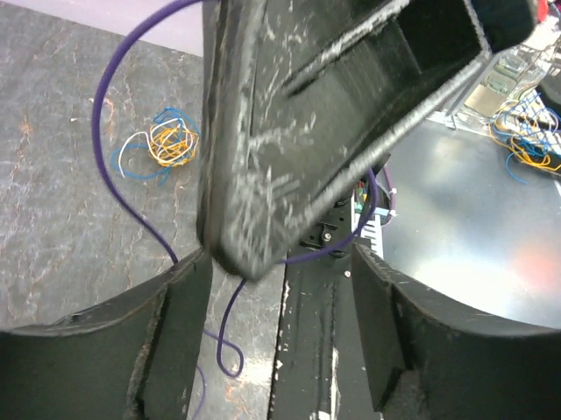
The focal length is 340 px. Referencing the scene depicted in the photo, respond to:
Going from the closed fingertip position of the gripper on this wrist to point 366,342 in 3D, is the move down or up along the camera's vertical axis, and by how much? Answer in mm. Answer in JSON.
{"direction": "down", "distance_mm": 28}

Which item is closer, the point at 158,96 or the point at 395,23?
the point at 395,23

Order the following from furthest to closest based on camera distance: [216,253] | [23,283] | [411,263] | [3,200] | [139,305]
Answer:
[411,263]
[3,200]
[23,283]
[139,305]
[216,253]

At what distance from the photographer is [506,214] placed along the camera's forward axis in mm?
573

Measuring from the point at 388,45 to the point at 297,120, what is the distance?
0.120 ft

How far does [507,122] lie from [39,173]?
82.8 centimetres

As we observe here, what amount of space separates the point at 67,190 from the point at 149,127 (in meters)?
0.146

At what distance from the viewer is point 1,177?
0.398 metres

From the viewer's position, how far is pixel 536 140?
2.276ft

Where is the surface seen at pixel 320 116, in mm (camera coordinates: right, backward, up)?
(7, -72, 20)

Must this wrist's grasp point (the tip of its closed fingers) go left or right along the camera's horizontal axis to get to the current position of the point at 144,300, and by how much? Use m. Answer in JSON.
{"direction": "left", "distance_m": 0.034}

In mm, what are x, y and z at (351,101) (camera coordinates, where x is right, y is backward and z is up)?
(15, -77, 25)

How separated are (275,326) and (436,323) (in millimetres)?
326

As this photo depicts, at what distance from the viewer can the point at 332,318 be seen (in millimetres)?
395

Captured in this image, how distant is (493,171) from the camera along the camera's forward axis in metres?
0.637

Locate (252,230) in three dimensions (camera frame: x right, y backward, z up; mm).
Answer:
(-6, -61, -4)

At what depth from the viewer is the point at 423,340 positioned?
7.4 cm

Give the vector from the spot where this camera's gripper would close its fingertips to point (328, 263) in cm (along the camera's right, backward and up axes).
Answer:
(5.6, -28.5, -4.7)

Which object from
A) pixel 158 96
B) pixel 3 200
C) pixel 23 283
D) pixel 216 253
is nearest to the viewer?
pixel 216 253

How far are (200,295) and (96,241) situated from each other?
31.1 cm

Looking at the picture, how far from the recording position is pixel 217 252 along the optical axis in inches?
2.38

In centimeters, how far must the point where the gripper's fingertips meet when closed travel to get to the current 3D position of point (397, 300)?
6.7

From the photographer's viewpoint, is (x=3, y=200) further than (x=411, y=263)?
No

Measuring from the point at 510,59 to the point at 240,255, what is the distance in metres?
0.779

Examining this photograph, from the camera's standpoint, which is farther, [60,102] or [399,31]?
[60,102]

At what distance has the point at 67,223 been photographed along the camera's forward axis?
385 millimetres

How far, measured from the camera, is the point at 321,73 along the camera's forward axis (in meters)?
0.072
